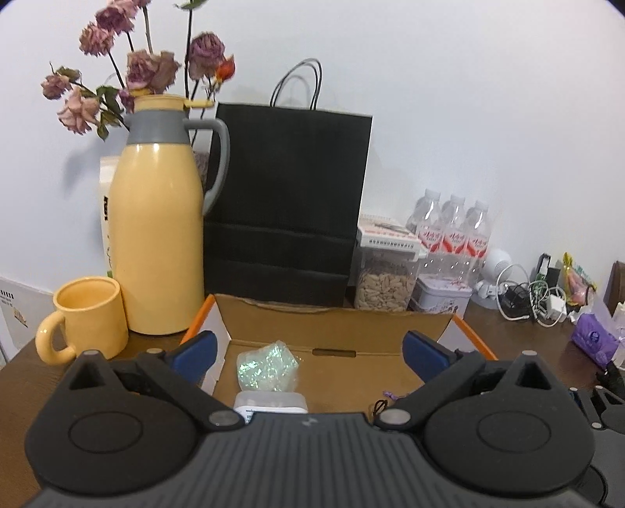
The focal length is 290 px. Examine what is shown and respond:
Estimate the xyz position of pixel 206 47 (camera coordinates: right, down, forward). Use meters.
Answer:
(-0.143, -0.292, 0.302)

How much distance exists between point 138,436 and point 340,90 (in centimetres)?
58.7

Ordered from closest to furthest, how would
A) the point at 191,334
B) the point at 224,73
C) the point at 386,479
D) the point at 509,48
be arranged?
the point at 386,479 → the point at 191,334 → the point at 224,73 → the point at 509,48

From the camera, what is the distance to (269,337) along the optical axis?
0.369 metres

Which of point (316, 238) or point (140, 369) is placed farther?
point (316, 238)

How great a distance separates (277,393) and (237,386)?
7.9 centimetres

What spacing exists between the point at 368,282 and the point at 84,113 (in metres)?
0.535

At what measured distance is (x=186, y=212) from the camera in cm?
33.7

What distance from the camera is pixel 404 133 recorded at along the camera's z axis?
0.523 metres

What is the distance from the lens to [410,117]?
51.2 centimetres

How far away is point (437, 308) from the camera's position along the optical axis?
0.492 meters

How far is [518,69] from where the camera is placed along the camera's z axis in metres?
0.457

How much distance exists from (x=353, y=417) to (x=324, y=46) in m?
0.608

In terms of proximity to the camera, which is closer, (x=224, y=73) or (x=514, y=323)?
(x=224, y=73)

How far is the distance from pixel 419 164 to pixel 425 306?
28.4cm

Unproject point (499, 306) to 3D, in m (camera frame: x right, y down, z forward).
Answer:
(0.434, 0.105, 0.566)

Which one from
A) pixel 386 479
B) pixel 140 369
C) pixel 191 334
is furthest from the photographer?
pixel 191 334

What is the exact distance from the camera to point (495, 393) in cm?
6.1

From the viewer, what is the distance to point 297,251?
479 millimetres

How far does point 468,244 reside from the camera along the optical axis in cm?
55.2

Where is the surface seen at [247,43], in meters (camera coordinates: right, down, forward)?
(-0.124, -0.431, 0.452)

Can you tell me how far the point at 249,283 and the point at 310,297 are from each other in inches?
4.22

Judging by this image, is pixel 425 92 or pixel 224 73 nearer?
pixel 224 73
